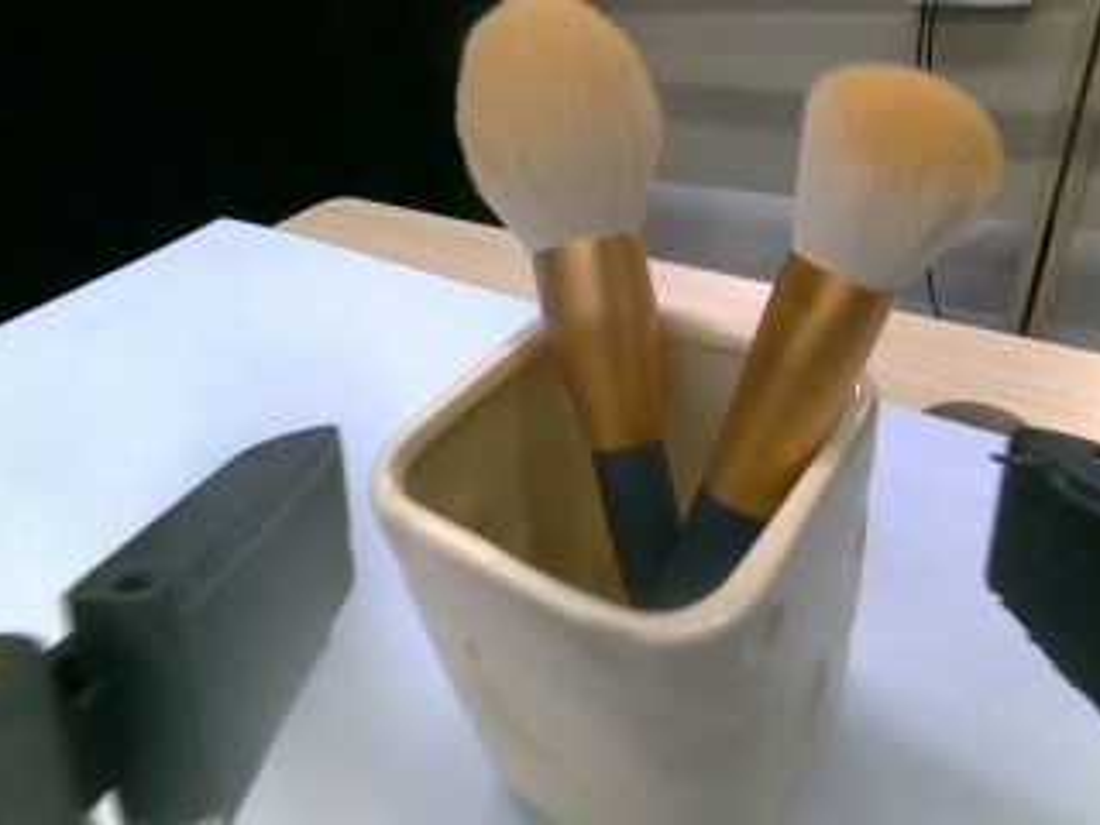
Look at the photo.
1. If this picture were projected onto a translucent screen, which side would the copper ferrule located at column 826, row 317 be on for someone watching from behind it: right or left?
Left
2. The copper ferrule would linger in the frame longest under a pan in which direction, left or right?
Right
